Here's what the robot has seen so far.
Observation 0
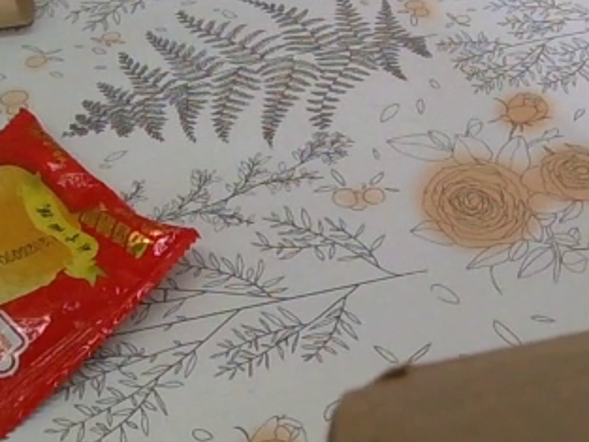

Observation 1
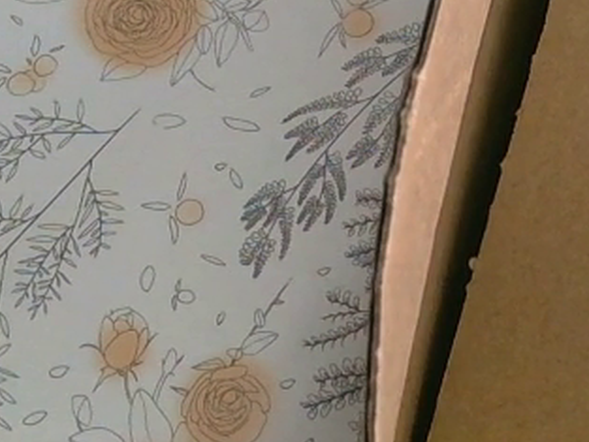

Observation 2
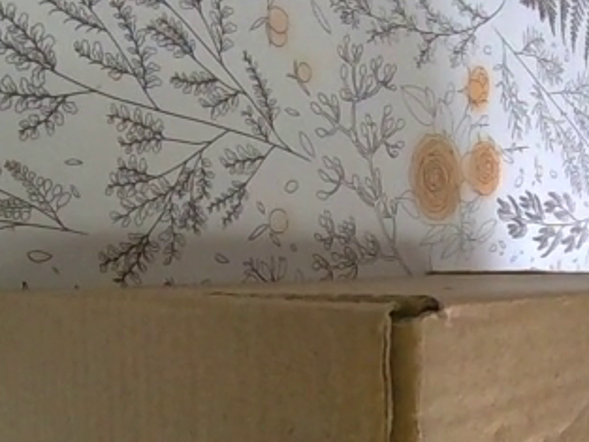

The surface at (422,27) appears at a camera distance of 12.5 inches.
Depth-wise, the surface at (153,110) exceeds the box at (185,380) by 4.3 inches.
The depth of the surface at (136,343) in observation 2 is 5.0 inches.
